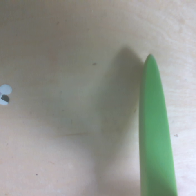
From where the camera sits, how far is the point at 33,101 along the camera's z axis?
0.635 ft

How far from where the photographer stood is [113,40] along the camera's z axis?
189 millimetres

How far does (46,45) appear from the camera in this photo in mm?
191

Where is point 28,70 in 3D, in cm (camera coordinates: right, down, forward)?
(-5.3, -2.1, 19.2)

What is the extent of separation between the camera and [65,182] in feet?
0.648

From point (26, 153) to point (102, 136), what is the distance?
0.060m

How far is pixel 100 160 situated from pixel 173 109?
70 mm

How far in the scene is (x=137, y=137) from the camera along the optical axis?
0.639 feet

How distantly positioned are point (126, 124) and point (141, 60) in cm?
5.1

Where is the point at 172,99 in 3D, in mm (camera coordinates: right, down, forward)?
(58, 1, 192)

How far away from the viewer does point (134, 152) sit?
19.5 cm

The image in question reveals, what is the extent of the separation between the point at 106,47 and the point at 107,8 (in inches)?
1.14

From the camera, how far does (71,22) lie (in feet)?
0.620

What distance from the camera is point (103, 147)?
7.69 inches

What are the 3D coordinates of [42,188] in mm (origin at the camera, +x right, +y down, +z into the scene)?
(-44, 71, 198)

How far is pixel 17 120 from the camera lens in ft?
0.639

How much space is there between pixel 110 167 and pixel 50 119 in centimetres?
6.1

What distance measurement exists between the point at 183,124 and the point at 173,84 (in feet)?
0.107
